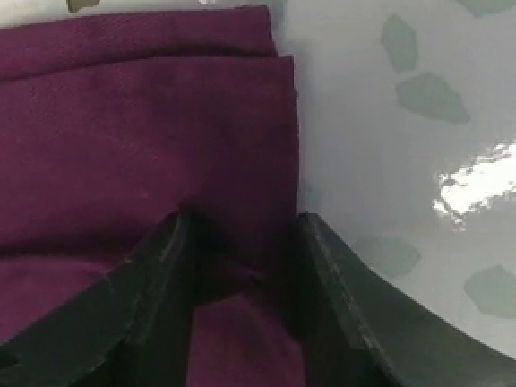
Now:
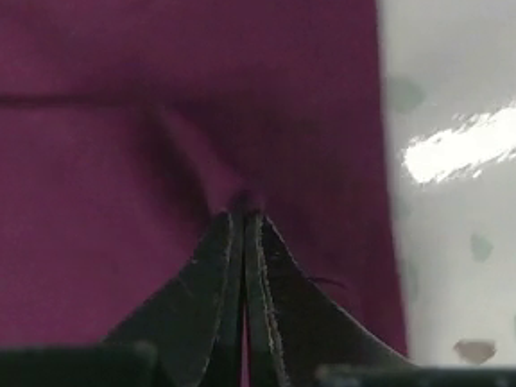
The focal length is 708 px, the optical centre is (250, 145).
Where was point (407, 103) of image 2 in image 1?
[401, 264]
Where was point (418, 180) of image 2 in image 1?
hidden
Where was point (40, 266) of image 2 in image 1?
out of view
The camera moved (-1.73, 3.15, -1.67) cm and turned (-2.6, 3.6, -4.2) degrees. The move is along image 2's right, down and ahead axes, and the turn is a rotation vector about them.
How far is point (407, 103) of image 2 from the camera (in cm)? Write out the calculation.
Match in image 1: (401, 264)
Lens distortion: small
Without the rotation = (401, 264) rotated by (2.6, -3.6, 4.2) degrees = (346, 239)
Parallax in y = 239 - 103 = 136 px
Pixels from centre = 239 - 145 = 94 px
Depth = (focal length * move down - pixels from centre * move ahead) / parallax = (708 * 3.15 - 94 * (-1.67)) / 136 = (2230.2 - (-156.98)) / 136 = 2387.18 / 136 = 17.6 cm
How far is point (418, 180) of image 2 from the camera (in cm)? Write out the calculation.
Match in image 1: hidden, so can't triangulate
Depth by eye ~ 18.0 cm
